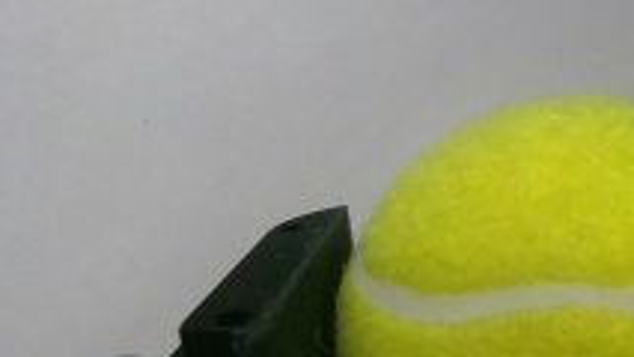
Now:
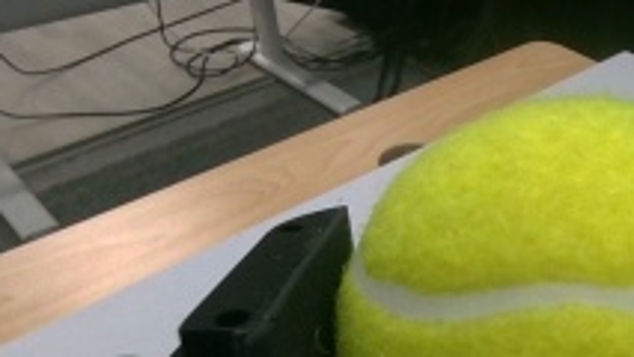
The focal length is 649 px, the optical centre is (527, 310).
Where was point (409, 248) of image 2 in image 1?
moved
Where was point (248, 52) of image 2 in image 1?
out of view
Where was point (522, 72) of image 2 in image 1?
out of view
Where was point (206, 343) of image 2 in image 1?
on the gripper
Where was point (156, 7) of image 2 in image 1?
out of view
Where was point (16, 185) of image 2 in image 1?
out of view
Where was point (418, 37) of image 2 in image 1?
out of view
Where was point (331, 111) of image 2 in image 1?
out of view
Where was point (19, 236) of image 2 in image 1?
out of view
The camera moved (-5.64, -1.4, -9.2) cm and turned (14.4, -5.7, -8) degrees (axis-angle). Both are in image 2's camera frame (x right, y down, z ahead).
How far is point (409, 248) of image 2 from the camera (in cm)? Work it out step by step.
Same point in image 1: it moved, so can't triangulate
Depth by eye: about 8.3 cm
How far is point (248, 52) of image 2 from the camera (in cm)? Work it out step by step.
Same point in image 1: out of view, so can't triangulate
Depth by eye: about 200.9 cm
